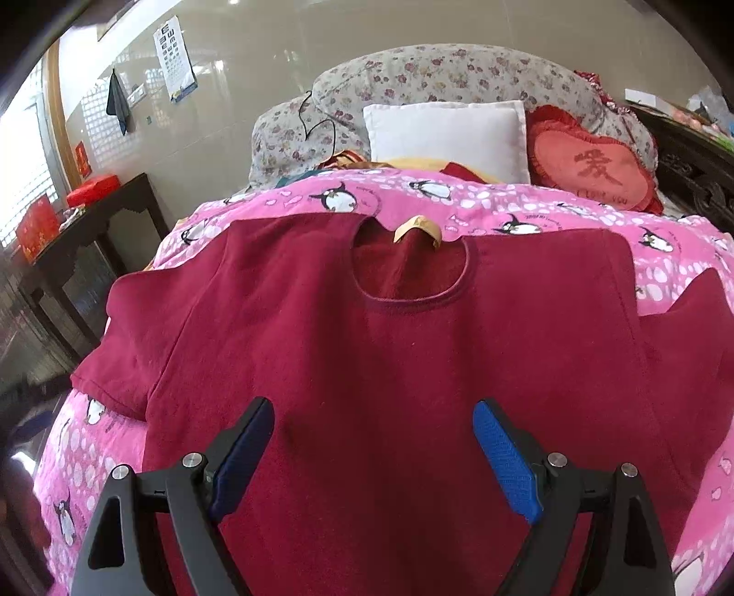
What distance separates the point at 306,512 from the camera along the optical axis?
0.097m

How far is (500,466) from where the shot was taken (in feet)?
0.270

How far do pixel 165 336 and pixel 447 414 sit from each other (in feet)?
0.643

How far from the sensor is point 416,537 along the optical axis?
0.089 m

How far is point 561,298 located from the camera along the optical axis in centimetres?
12.7

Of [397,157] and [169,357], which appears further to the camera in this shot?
[397,157]

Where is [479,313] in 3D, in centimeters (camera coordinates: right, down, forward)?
(5.9, -0.6, 14.4)

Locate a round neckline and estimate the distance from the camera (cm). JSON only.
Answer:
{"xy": [414, 306], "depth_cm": 14.9}

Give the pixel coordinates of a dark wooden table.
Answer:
(98, 220)

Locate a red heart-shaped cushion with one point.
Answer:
(596, 160)

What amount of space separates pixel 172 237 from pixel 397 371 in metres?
0.469

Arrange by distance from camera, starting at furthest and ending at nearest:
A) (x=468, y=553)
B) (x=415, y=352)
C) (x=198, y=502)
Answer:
(x=415, y=352) > (x=468, y=553) > (x=198, y=502)

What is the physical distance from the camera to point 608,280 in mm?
115

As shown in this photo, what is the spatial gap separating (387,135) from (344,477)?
2.269 feet

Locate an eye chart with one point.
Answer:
(175, 57)

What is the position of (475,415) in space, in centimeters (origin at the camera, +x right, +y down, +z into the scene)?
(4.4, 3.7, 10.8)

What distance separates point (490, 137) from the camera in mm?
490

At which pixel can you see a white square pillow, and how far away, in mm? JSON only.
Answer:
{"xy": [447, 137], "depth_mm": 510}

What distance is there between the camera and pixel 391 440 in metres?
0.113

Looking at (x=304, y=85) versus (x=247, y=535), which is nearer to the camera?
(x=247, y=535)

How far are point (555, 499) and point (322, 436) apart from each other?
0.301ft

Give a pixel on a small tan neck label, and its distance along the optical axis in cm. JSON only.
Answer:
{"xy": [419, 223], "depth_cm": 19.7}

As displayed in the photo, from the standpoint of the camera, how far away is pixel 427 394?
0.397 ft
